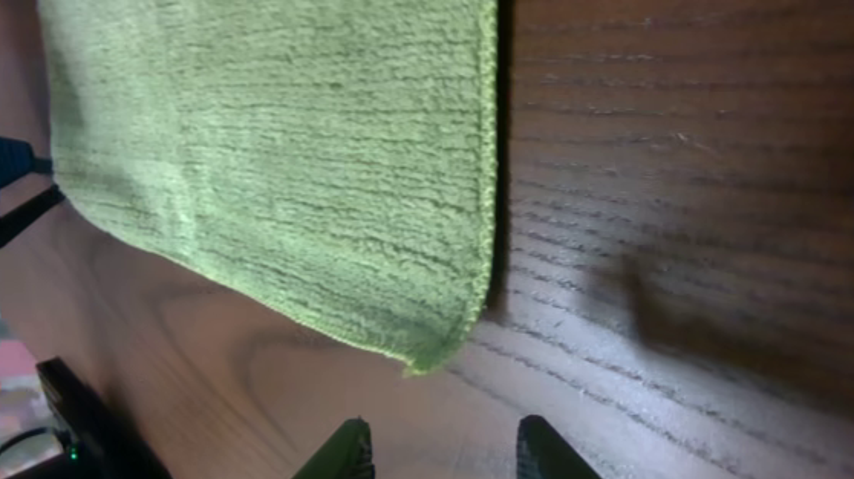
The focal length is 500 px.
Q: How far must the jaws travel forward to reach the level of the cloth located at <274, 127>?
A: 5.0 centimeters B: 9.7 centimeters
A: B
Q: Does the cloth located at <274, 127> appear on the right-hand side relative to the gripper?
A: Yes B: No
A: B
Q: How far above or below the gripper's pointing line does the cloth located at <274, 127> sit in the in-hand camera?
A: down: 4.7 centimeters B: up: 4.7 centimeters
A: B
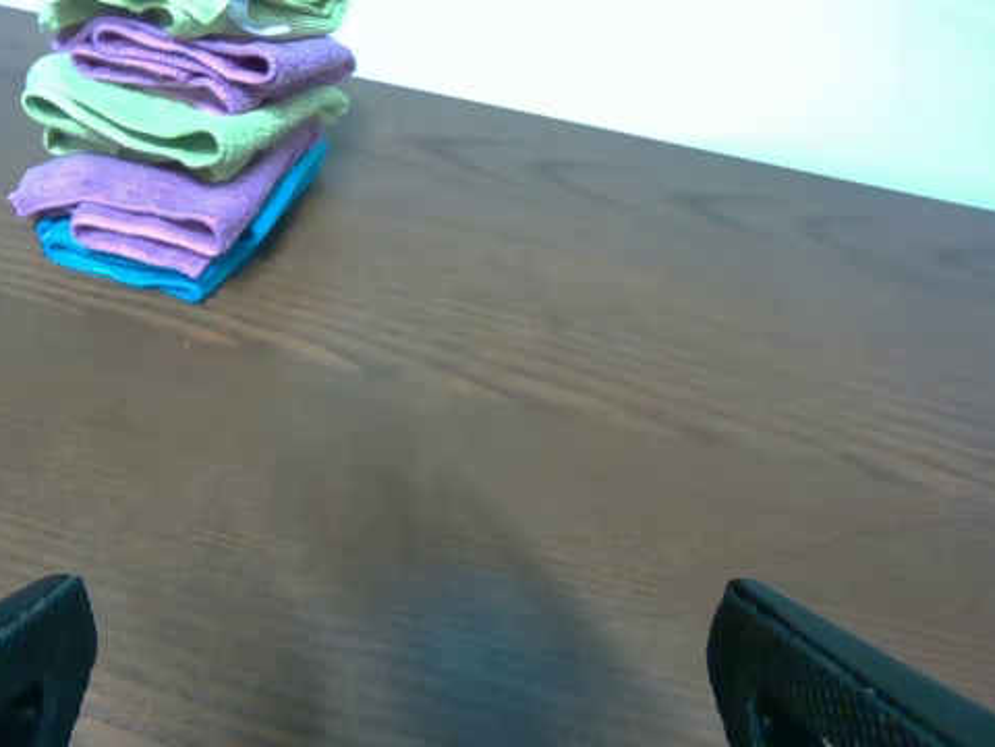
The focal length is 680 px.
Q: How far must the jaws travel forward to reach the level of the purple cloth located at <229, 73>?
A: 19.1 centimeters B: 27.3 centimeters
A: B
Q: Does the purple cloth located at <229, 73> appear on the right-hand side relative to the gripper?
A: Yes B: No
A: B
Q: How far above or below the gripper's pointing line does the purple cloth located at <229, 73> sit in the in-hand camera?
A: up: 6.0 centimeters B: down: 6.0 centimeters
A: A
